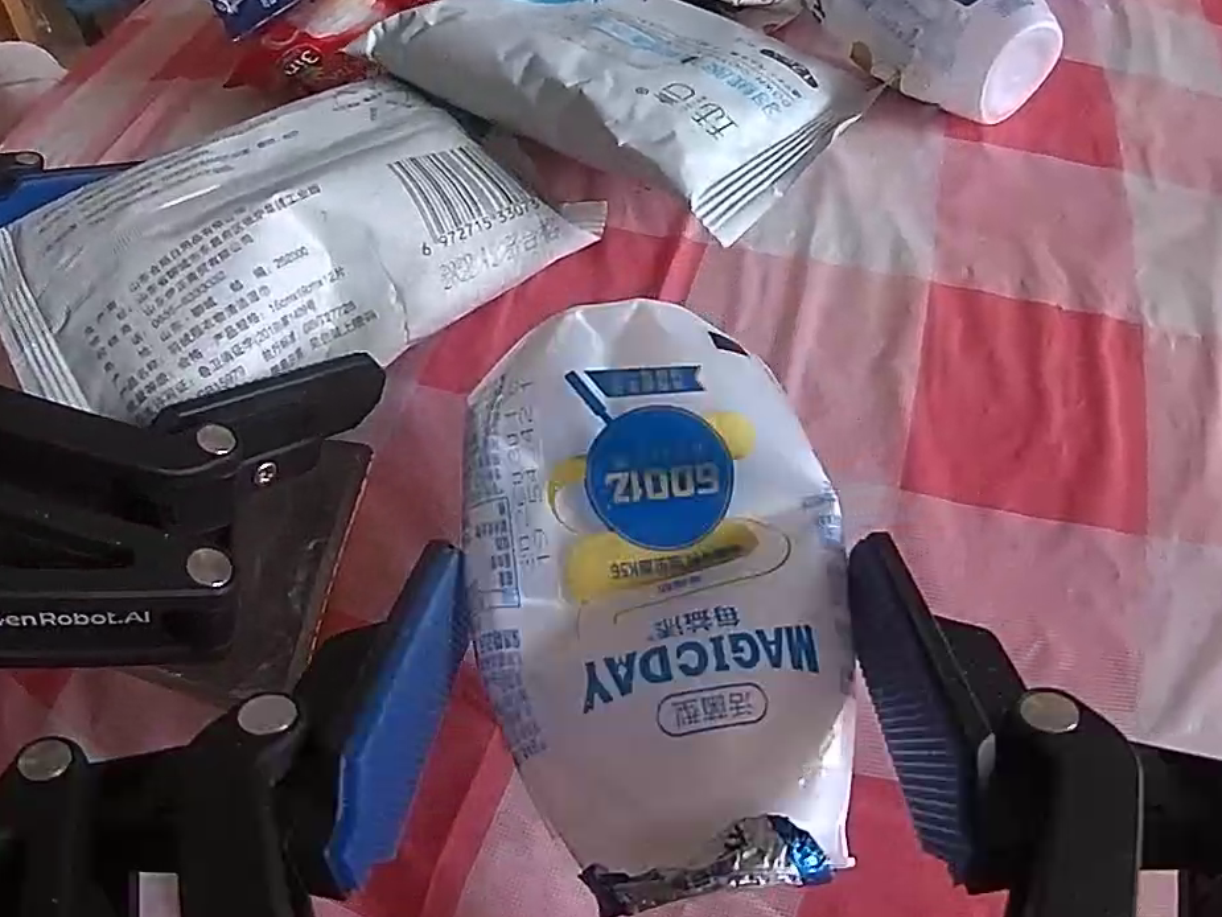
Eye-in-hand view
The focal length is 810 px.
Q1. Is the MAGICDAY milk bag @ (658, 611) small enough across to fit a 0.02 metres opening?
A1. no

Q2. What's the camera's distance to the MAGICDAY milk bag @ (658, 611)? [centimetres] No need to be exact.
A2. Approximately 11 centimetres.

